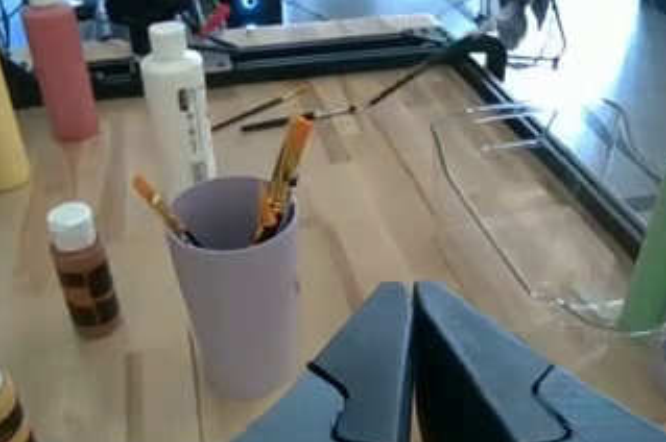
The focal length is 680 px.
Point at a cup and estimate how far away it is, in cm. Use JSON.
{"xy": [234, 276], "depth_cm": 37.5}
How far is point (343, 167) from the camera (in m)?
0.670
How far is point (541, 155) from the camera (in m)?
0.685
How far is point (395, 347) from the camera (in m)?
0.080
